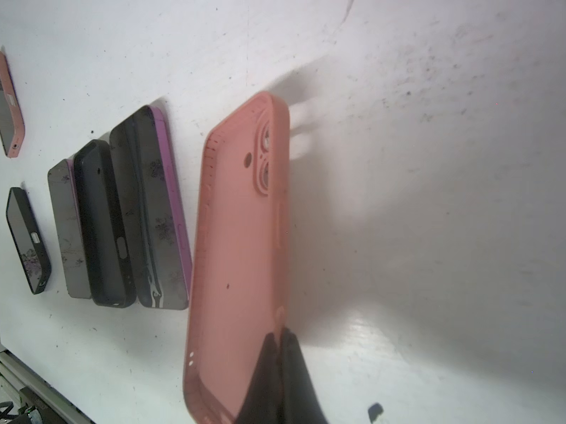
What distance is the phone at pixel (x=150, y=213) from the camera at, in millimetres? 191 millimetres.
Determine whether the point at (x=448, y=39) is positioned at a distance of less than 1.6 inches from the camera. No.
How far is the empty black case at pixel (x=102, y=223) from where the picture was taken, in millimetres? 233 millimetres.
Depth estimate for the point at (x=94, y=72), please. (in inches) 8.9 inches.
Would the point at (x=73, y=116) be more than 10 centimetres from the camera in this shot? Yes.
